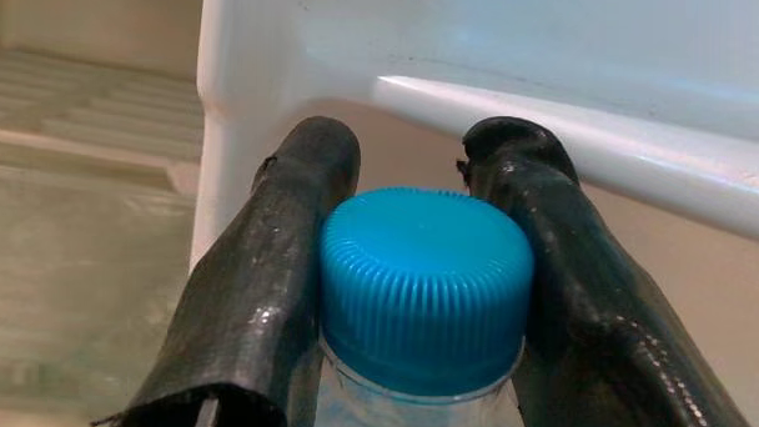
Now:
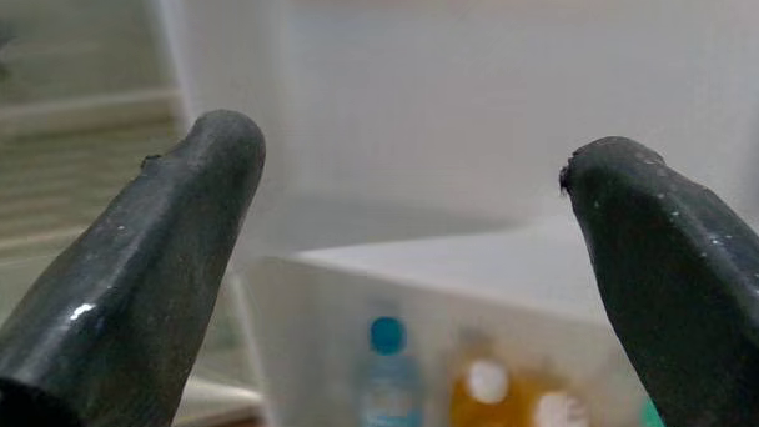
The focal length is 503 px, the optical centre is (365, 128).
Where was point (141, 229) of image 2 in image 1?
on the gripper
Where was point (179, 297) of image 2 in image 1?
on the gripper
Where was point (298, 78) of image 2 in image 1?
out of view
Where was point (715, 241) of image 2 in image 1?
on the gripper
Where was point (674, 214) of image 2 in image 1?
on the gripper
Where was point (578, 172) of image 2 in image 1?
on the gripper
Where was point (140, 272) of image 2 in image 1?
on the gripper
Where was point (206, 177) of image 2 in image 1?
on the gripper
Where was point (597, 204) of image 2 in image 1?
on the gripper
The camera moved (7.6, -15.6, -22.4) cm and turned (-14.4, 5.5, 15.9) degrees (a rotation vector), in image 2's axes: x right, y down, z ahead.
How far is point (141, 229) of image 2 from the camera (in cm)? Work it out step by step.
In image 1: it moves with the camera, so can't triangulate
Depth ≈ 6.4 cm
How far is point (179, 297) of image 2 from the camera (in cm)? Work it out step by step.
In image 1: it moves with the camera, so can't triangulate
Depth ≈ 6.8 cm
